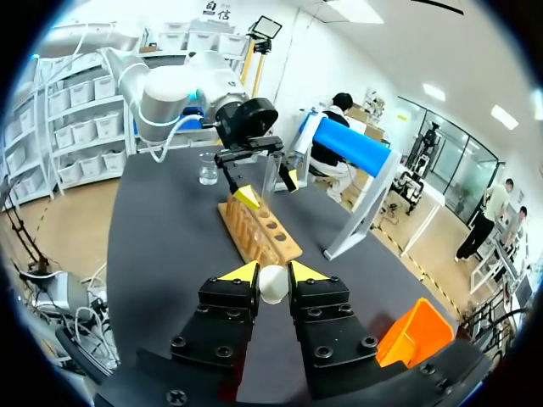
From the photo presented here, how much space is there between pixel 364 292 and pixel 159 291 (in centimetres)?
41.7

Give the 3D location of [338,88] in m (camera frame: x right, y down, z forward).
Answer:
(1.253, -2.178, 2.925)

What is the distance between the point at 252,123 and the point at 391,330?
46.9cm

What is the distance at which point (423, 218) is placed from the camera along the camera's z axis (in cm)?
239.1

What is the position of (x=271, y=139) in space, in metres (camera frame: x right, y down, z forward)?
(-0.007, -0.108, 0.319)

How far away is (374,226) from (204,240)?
202.4cm

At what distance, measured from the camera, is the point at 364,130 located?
192.2 centimetres

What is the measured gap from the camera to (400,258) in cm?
150.2

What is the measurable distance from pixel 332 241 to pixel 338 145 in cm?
24.3

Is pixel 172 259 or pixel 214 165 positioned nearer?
pixel 172 259

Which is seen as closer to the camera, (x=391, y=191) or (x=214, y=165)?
(x=214, y=165)

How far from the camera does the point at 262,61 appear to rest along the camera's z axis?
164.8 cm

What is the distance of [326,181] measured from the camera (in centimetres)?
244.6

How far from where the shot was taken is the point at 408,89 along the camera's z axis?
3502 mm

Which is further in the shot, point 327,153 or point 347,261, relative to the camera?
point 327,153

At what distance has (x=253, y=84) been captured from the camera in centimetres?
212.2

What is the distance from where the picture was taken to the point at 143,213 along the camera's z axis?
1.202 feet

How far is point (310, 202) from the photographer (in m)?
0.572

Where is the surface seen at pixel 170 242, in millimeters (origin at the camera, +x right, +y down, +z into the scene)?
(-226, 95, 330)

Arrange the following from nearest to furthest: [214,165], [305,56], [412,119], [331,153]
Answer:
1. [214,165]
2. [331,153]
3. [305,56]
4. [412,119]

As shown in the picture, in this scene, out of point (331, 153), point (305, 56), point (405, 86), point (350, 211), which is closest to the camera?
point (331, 153)

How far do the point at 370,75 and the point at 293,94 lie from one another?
2.361 metres

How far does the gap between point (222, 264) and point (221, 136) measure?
0.802 feet
